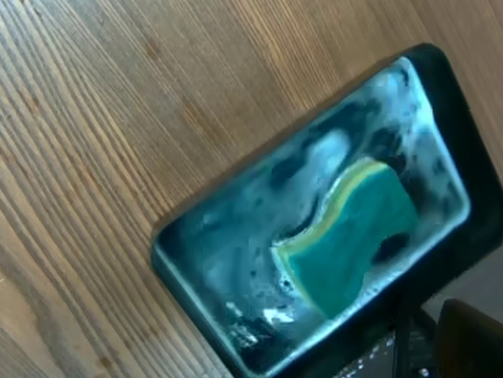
- remaining end effector advance to the green sponge at pixel (x=367, y=211): 24.4 centimeters
- the green sponge at pixel (x=367, y=211) side-to-side offset from the gripper axis: 13.0 centimeters to the right
